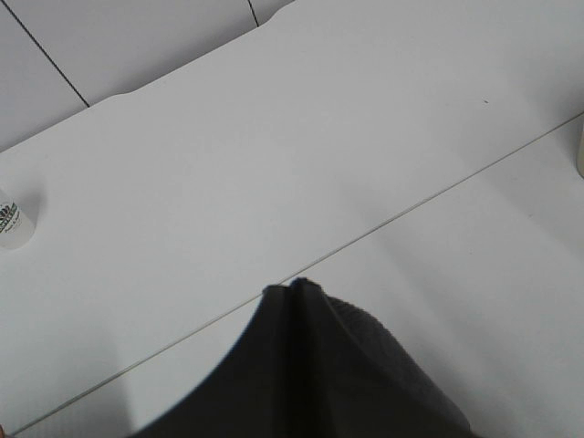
Q1. How far does the camera sit from the spot at pixel (250, 66)? Tell me briefly.
A1. Along the camera's viewing axis, the spot at pixel (250, 66) is 34.6 inches out.

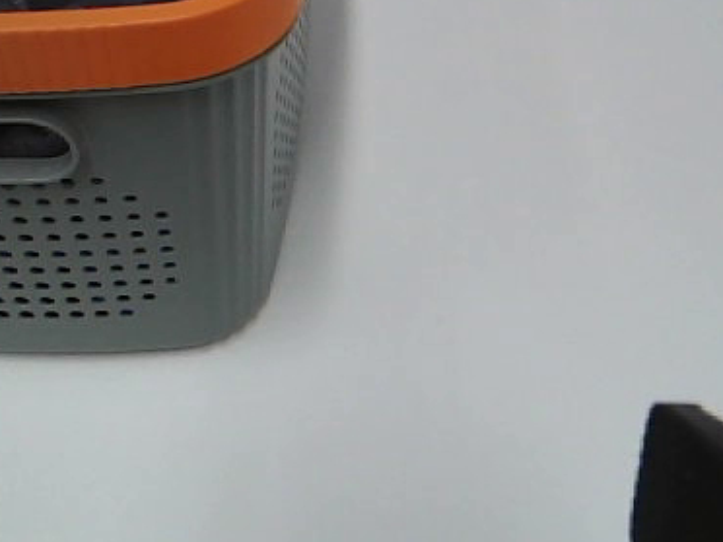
Q2. How far does the camera sit from the spot at pixel (570, 294)? Tell me briefly.
A2. Along the camera's viewing axis, the spot at pixel (570, 294) is 18.5 inches out.

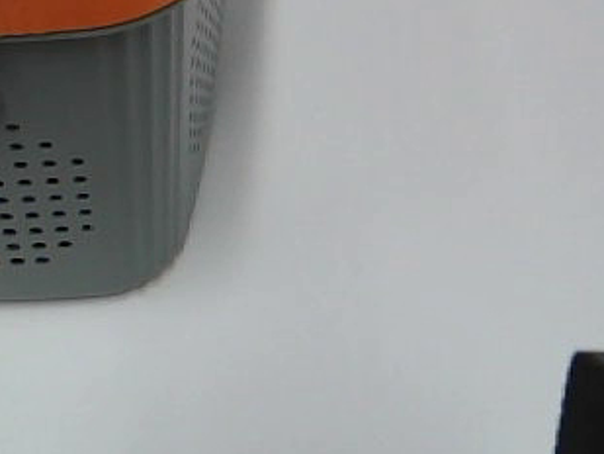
Q3. How far does the camera sit from the spot at pixel (362, 423)? Tell me briefly.
A3. Along the camera's viewing axis, the spot at pixel (362, 423) is 16.0 inches out.

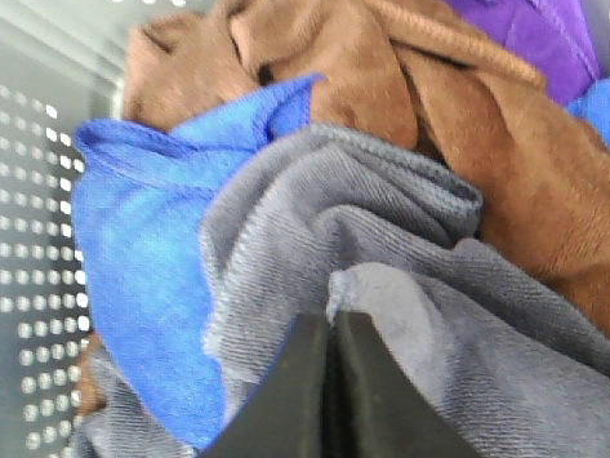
Q4. How far does the camera sit from the dark grey towel near (342, 209)? Tell me briefly.
A4. Along the camera's viewing axis, the dark grey towel near (342, 209) is 8.6 inches out.

